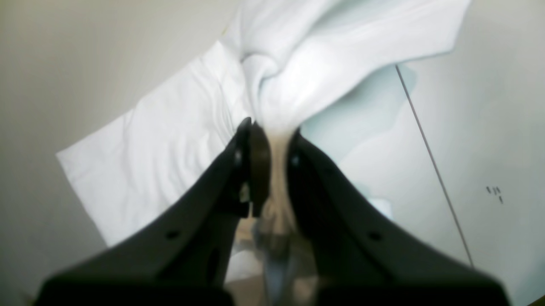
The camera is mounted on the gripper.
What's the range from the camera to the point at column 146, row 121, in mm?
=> 274 millimetres
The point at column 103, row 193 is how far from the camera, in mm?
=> 293 millimetres
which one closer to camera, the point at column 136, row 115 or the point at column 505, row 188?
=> The point at column 505, row 188
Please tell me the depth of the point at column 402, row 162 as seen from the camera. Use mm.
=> 218 millimetres
